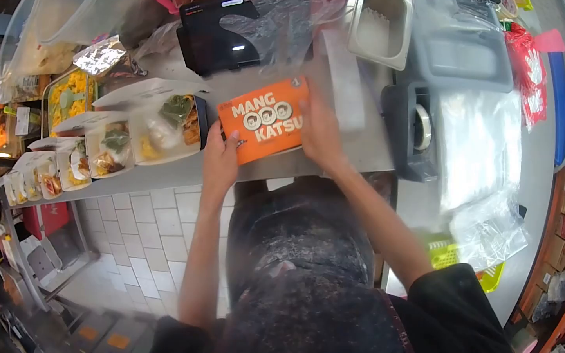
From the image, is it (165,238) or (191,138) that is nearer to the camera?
(191,138)

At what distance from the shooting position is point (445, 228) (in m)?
0.486

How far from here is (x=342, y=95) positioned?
0.417 m

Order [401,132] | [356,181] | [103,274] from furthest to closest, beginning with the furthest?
[103,274]
[401,132]
[356,181]

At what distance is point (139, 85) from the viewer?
0.356 meters

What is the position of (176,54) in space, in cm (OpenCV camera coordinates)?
(-25.0, -28.9, 47.6)

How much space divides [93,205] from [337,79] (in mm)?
1791

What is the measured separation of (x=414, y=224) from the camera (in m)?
0.559

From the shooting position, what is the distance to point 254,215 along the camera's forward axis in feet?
1.875

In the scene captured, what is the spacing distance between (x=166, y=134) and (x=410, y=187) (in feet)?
1.911

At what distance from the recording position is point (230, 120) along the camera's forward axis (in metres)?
0.435

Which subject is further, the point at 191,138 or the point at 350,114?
the point at 191,138

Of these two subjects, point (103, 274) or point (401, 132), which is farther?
point (103, 274)

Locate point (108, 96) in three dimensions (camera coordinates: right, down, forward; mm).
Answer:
(-337, -160, 358)

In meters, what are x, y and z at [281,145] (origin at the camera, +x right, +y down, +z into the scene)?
(-0.003, -0.059, 0.448)

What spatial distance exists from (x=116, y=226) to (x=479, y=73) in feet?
6.626

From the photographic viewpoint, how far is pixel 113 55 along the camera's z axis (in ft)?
1.283

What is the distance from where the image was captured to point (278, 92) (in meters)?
0.424

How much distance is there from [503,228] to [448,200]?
227 millimetres

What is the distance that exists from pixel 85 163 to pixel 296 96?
0.568 m

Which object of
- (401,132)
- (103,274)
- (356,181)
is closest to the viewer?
(356,181)

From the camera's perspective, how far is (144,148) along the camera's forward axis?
49.7cm

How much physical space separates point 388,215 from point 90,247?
1996mm
